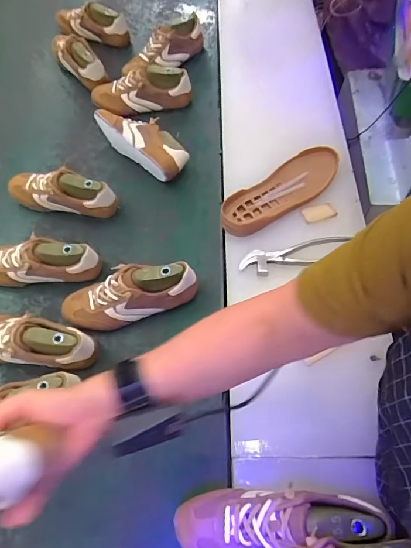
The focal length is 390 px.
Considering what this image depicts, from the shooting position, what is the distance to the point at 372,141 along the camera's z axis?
0.91 m

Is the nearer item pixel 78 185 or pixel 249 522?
pixel 249 522

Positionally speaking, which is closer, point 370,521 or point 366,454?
point 370,521

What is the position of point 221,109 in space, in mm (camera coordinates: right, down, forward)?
(42, -428, 1009)

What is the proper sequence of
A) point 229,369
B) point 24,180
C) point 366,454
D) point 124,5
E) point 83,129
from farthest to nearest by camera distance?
point 124,5 > point 83,129 > point 24,180 > point 366,454 > point 229,369

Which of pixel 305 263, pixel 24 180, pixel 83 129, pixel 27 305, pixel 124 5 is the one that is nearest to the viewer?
pixel 305 263

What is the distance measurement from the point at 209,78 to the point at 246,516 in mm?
932

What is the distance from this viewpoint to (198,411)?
0.39 metres

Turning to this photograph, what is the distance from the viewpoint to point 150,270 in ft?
2.09

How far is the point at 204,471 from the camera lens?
0.55 m

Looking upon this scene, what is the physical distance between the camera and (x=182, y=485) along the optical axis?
1.808ft

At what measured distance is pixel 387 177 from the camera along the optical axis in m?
0.86

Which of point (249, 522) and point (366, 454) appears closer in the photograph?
point (249, 522)

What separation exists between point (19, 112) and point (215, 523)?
44.29 inches

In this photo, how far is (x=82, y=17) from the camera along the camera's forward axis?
1050 mm

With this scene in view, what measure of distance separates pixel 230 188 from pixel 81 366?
2.325ft

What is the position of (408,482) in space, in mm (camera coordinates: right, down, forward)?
(158, 162, 301)

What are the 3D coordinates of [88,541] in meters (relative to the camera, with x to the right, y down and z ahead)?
(-0.166, 0.377, 0.547)

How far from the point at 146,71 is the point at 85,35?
13.03 inches

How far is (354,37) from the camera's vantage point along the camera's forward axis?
1.13 meters

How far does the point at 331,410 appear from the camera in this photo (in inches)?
20.54

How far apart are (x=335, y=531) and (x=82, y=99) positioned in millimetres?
1044

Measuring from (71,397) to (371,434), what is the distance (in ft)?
1.27
